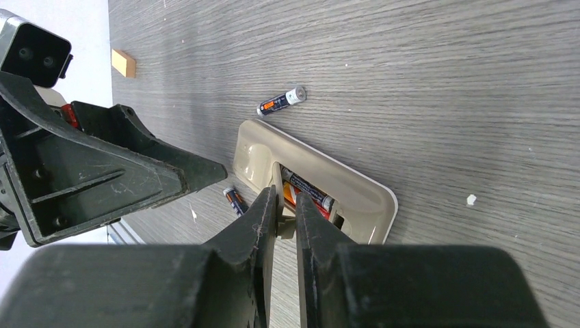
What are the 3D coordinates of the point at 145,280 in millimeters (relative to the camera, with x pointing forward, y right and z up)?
(32, -16, -13)

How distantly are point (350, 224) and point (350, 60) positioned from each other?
92mm

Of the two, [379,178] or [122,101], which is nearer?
[379,178]

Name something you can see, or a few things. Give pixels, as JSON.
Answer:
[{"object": "dark battery", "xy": [310, 193]}]

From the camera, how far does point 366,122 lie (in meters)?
0.165

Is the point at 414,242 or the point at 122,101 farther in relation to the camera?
the point at 122,101

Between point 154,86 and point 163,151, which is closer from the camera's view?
point 163,151

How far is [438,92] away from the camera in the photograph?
0.136m

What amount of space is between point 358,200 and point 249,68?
0.471 feet

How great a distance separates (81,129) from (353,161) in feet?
0.664

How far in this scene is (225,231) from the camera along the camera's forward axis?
0.304ft

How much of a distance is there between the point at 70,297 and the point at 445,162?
143 mm

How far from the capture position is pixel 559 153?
0.354ft

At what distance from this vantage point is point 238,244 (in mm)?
81

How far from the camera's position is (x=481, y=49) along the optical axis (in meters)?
0.123

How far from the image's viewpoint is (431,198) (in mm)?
142

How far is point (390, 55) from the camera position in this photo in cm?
15.1

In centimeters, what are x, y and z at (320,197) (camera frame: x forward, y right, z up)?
(16.7, 1.6, -1.8)
